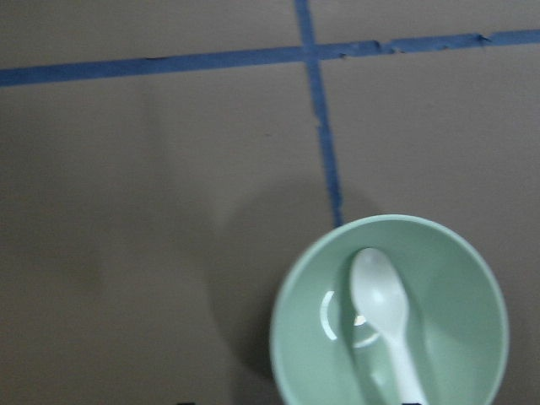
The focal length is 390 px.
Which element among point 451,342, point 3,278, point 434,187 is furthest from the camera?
point 434,187

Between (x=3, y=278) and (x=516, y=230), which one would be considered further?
(x=516, y=230)

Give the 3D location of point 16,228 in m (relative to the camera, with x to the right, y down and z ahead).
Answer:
(-0.153, 0.014, 0.237)

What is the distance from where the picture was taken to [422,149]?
11.24 inches

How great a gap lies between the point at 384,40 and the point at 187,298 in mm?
225

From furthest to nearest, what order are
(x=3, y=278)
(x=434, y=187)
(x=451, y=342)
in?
(x=434, y=187)
(x=451, y=342)
(x=3, y=278)

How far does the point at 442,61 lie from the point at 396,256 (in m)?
0.15

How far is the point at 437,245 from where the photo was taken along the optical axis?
264 mm

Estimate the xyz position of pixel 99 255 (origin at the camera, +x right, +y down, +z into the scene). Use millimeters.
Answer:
(-107, 31, 244)

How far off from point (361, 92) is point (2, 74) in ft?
0.75

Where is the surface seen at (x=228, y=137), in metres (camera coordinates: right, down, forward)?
(-0.028, -0.044, 0.258)

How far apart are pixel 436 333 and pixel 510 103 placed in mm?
183

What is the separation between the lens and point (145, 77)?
0.25 metres

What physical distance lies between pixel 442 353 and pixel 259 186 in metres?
0.17

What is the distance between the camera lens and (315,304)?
26.3 centimetres

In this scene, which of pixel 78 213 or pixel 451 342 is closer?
pixel 78 213

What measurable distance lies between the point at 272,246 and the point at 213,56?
13.2 centimetres

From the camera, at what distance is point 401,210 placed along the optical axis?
28.2 cm

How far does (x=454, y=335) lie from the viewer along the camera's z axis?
0.871 ft

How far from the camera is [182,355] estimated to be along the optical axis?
0.25 meters

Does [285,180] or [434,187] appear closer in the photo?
[285,180]

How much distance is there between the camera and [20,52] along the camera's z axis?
0.778 feet

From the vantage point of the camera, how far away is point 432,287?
268 millimetres
